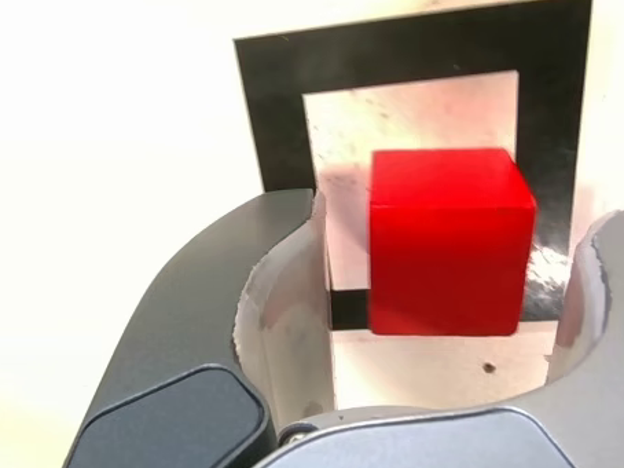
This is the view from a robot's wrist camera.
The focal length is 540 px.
the red cube near (451, 240) observed depth:
12.4 centimetres.
d(the spot at (506, 417), the spot at (121, 86)):
14.4 centimetres.
larger camera distance the spot at (110, 394) or the spot at (396, 30):
The spot at (396, 30).
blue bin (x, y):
Not in the image.
